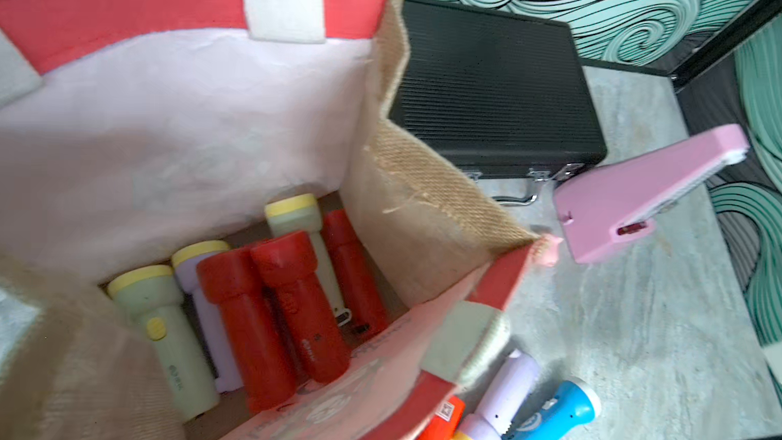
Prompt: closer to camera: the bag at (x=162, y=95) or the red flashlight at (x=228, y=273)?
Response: the bag

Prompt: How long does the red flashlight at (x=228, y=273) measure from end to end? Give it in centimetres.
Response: 11.9 centimetres

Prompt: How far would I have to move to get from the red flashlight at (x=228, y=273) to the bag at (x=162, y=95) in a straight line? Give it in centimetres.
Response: 12.1 centimetres

